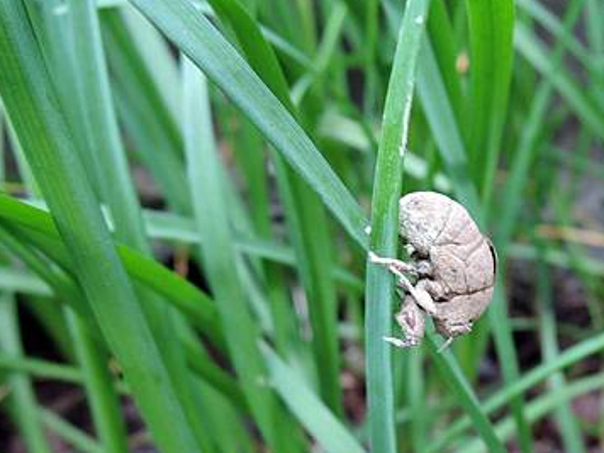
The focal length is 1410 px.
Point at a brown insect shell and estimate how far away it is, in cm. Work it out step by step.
Location: (448, 245)
Edges: (409, 194), (487, 302)
Size in pixels = √((487 − 409)² + (302 − 194)²) = 133 px
Physical size ≈ 1.8 cm
Distance from the camera = focal length × physical size / size in pixels = 1410 × 1.8 / 133 = 19.1 cm
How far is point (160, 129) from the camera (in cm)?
26.4
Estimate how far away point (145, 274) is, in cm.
19.7
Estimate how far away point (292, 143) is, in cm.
16.8
